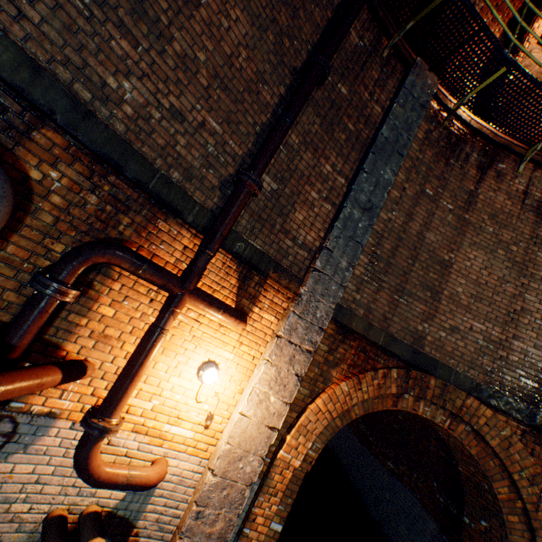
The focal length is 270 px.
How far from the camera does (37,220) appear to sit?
7.87 ft

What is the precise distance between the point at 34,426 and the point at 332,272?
394 centimetres

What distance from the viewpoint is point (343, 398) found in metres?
4.22

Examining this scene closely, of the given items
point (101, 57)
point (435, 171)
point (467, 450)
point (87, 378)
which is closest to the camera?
point (101, 57)

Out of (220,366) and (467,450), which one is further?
(467,450)

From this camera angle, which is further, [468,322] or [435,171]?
[435,171]

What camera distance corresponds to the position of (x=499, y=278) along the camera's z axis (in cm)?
511

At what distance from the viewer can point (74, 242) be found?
2613 millimetres

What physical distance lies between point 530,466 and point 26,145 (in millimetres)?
7483

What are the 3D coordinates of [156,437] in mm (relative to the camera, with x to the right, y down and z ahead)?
(-1407, 2040, 3322)

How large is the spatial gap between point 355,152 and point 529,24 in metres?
5.32

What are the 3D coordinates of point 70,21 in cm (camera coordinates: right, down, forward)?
(-167, -208, 226)

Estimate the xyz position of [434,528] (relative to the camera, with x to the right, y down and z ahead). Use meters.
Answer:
(3.67, 5.78, 6.10)

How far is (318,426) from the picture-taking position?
13.4ft

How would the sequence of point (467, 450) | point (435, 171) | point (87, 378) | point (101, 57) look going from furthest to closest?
point (435, 171)
point (467, 450)
point (87, 378)
point (101, 57)

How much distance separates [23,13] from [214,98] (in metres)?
1.72

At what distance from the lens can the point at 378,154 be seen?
4680 millimetres

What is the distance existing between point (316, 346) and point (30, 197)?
3.72m

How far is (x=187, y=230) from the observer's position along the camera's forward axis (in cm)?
332

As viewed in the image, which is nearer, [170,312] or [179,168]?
[170,312]

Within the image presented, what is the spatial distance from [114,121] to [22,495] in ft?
12.4

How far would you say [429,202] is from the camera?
17.2ft

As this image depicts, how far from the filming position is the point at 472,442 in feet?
14.6
